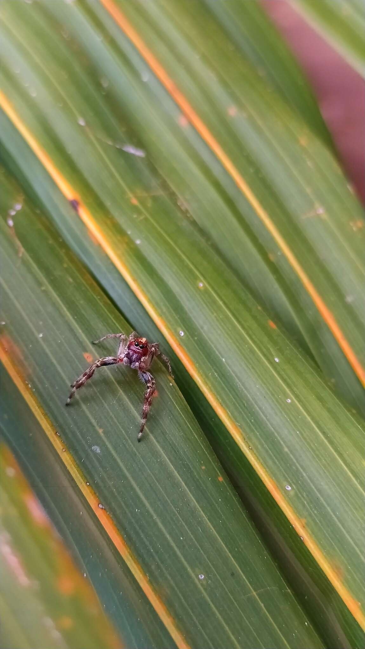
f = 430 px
The depth of the spider at (132,358) is 55 millimetres.
From the lens, the surface at (129,506) is about 48 millimetres away.
From the viewpoint of this photo, the surface at (214,132) is 68 millimetres away.
The vector from the spider at (132,358) to the surface at (122,502) has a length of 17 millimetres.
From where the picture was taken, the surface at (122,502) is about 48 millimetres away.
In camera coordinates, the surface at (176,128) has a depth of 68 millimetres.
